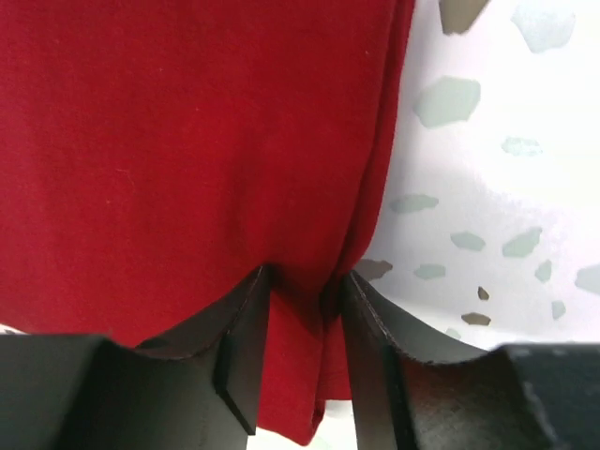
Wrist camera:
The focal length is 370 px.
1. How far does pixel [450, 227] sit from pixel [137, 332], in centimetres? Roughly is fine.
15 cm
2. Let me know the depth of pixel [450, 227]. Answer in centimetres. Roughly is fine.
13 cm
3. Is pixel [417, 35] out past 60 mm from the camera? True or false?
true
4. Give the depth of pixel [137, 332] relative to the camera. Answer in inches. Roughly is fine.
7 in
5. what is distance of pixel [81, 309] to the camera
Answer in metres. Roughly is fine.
0.17 m
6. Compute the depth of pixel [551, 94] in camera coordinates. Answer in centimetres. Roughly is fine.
10 cm
